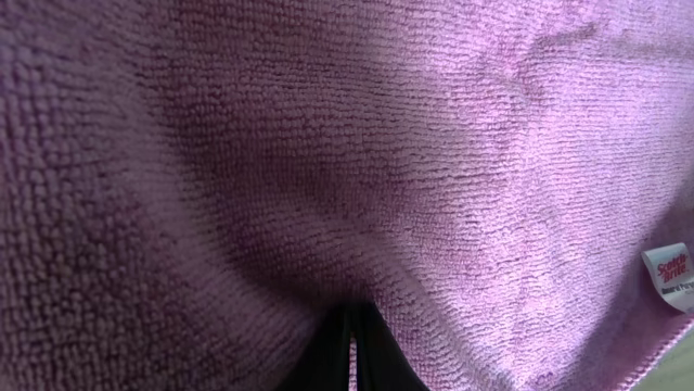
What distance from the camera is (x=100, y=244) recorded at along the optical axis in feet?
0.221

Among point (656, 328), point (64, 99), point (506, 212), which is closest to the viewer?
point (64, 99)

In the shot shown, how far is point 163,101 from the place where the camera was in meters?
0.071

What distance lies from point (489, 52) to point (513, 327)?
0.091 m

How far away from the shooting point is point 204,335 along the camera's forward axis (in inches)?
3.03

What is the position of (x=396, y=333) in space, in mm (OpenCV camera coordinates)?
(13, 39, 99)

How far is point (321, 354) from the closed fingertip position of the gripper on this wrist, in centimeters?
3.1

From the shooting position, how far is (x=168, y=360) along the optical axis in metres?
0.074

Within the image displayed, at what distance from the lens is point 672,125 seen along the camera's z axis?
0.499 ft

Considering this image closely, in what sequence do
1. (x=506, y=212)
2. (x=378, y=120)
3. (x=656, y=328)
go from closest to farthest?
(x=378, y=120) < (x=506, y=212) < (x=656, y=328)

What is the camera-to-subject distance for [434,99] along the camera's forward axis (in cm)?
9.8

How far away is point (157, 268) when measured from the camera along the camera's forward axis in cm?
7.2

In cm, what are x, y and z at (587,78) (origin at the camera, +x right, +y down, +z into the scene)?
(8.6, -4.2, 12.6)

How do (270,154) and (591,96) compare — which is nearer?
(270,154)

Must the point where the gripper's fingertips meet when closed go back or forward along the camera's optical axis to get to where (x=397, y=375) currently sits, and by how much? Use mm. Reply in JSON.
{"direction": "back", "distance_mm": 37}

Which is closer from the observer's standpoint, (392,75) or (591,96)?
(392,75)

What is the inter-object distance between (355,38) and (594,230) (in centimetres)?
11.9

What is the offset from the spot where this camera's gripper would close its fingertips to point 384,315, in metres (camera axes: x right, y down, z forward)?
(0.011, -0.001, 0.002)

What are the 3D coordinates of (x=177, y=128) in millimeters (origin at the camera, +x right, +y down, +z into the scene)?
(-35, -14, 72)

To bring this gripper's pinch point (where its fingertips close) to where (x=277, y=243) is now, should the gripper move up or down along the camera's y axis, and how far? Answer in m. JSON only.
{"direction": "up", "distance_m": 0.023}

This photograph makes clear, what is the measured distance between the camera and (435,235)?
4.05 inches

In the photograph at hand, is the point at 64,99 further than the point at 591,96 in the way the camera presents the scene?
No

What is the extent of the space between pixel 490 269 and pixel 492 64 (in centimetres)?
6.4

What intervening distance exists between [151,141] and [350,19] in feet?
0.177

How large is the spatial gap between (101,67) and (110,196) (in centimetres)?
2.4

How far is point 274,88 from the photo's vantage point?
0.261 ft

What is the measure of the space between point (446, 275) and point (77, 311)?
90mm
